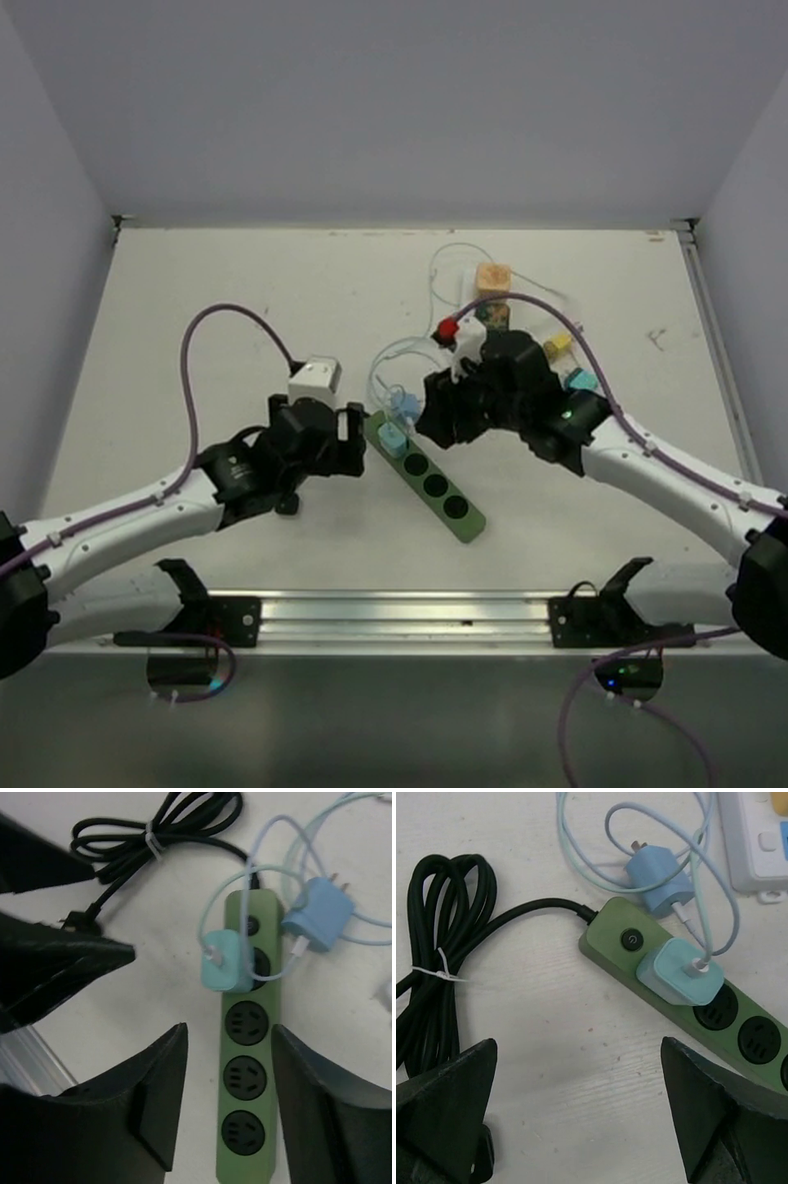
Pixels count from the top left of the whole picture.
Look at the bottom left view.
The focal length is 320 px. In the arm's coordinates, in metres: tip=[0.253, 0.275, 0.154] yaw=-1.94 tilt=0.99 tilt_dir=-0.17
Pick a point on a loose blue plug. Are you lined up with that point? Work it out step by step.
Loose blue plug: pixel (319, 914)
Spot straight below the gripper: (277, 1026)
Gap right in the image ≈ 0.039 m
Gap up in the image ≈ 0.084 m
Image right, in the arm's axes = (cos(yaw), sin(yaw)) = (cos(-1.94), sin(-1.94)) = (-0.361, -0.933)
Image up, in the arm's axes = (-sin(yaw), cos(yaw)) = (0.933, -0.361)
Move = gap right × image right + gap up × image up = 0.039 × (-0.361, -0.933) + 0.084 × (0.933, -0.361) = (0.064, -0.067) m
Target = tip + move = (0.253, 0.275) + (0.064, -0.067) = (0.317, 0.208) m
Distance to move = √(0.064² + (-0.067)²) = 0.093 m
Lined up (within 0.02 m)? 0.093 ≥ 0.02, so no
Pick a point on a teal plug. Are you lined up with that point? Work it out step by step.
Teal plug: pixel (224, 962)
Spot straight below the gripper: (277, 1026)
Gap right in the image ≈ -0.024 m
Gap up in the image ≈ 0.044 m
Image right, in the arm's axes = (cos(yaw), sin(yaw)) = (cos(-1.94), sin(-1.94)) = (-0.361, -0.933)
Image up, in the arm's axes = (-sin(yaw), cos(yaw)) = (0.933, -0.361)
Move = gap right × image right + gap up × image up = -0.024 × (-0.361, -0.933) + 0.044 × (0.933, -0.361) = (0.050, 0.007) m
Target = tip + move = (0.253, 0.275) + (0.050, 0.007) = (0.303, 0.282) m
Distance to move = √(0.050² + 0.007²) = 0.050 m
Lined up (within 0.02 m)? 0.050 ≥ 0.02, so no
